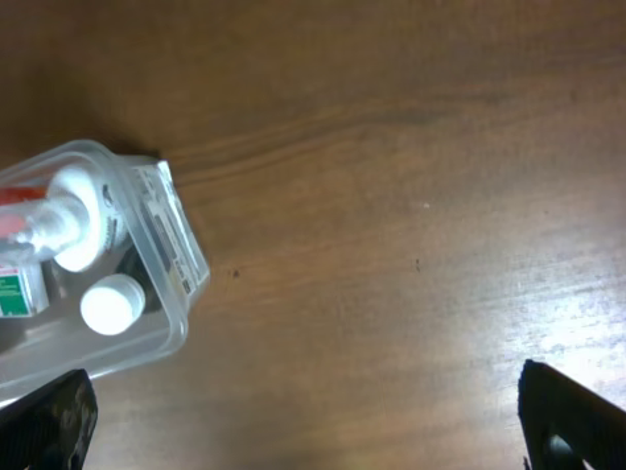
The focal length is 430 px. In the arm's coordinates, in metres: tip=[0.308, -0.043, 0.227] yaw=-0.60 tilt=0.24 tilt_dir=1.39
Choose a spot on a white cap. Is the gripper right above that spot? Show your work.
White cap: pixel (112, 304)
Where the gripper would land: (322, 218)
Error right in the image ~ -0.109 m
Error up in the image ~ -0.031 m
Image right, in the arm's axes = (cos(yaw), sin(yaw)) = (cos(-0.60), sin(-0.60)) = (0.825, -0.565)
Image up, in the arm's axes = (-sin(yaw), cos(yaw)) = (0.565, 0.825)
Move = error right * image right + error up * image up = -0.109 * (0.825, -0.565) + (-0.031) * (0.565, 0.825) = (-0.107, 0.036) m
New position = tip + move = (0.308, -0.043) + (-0.107, 0.036) = (0.201, -0.007) m
Distance to move = sqrt((-0.107)**2 + 0.036**2) = 0.113 m
Lined up (within 0.02 m)? 0.113 >= 0.02, so no
